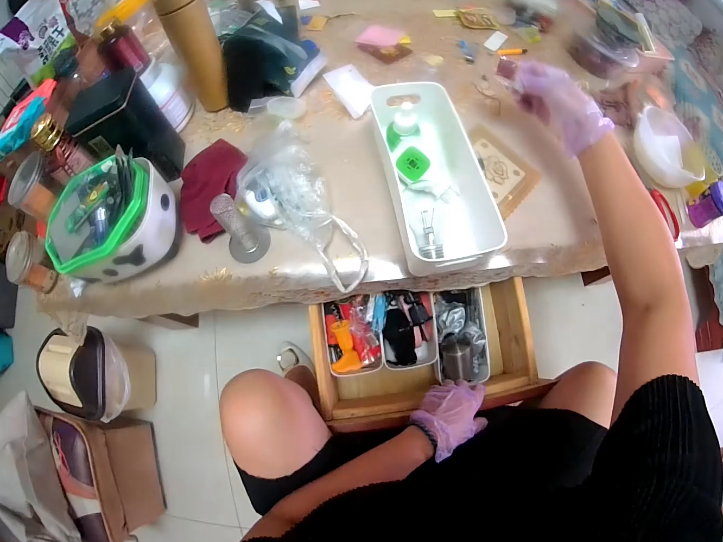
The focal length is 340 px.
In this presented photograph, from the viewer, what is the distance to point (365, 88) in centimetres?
45.6

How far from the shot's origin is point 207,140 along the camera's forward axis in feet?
1.467

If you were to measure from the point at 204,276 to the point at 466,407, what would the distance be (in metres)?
0.380

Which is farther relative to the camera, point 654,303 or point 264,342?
point 264,342

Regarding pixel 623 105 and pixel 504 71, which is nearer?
pixel 504 71

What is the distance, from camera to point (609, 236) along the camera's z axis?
0.928ft

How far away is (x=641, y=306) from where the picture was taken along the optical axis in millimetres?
249

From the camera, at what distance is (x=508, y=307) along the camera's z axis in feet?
1.888

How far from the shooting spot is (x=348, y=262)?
383 mm

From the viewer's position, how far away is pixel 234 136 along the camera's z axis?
43.9 centimetres

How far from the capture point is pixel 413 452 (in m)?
0.356

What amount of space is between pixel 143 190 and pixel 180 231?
93 mm

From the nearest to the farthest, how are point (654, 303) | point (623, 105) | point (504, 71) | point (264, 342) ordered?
point (654, 303) → point (504, 71) → point (623, 105) → point (264, 342)

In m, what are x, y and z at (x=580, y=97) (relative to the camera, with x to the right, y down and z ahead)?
(0.239, -0.198, 0.278)

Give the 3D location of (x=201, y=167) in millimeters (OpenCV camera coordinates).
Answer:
(-225, -143, 414)

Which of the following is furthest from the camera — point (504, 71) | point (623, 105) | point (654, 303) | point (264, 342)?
point (264, 342)

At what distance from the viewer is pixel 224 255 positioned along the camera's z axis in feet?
1.277

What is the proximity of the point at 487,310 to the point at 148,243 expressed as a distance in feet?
2.038

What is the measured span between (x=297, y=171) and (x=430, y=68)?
30.7 cm

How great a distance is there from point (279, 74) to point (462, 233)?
343mm

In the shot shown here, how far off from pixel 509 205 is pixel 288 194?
273mm

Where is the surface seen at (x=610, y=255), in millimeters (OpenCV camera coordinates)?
(267, -18, 287)
